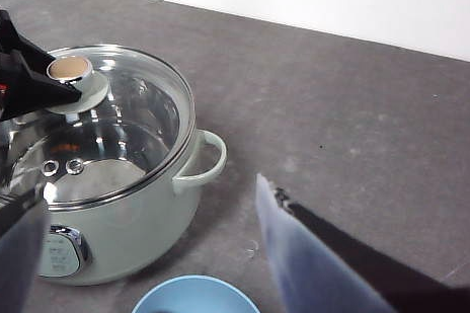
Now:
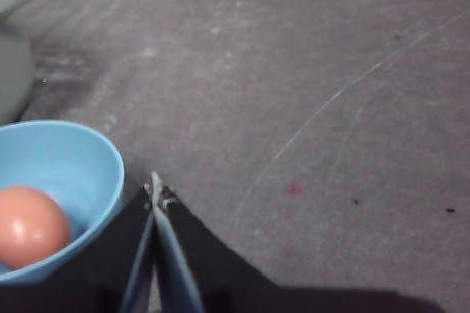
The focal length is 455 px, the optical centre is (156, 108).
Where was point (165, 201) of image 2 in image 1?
on the gripper
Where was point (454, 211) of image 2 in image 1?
out of view
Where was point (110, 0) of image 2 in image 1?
[260, 80]
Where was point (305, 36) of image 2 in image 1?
[438, 184]
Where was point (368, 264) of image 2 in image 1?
out of view
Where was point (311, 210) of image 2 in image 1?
out of view
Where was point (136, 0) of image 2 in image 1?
[283, 86]
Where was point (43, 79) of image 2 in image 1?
hidden
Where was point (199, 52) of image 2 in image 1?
[335, 177]
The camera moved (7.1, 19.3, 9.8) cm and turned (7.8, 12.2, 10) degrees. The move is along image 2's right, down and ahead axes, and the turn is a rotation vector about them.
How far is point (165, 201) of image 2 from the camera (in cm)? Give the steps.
Match in image 1: it moves with the camera, so can't triangulate
Depth by eye ≈ 11.6 cm
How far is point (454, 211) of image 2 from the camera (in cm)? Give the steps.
Match in image 1: out of view, so can't triangulate
Depth by eye ≈ 27.2 cm
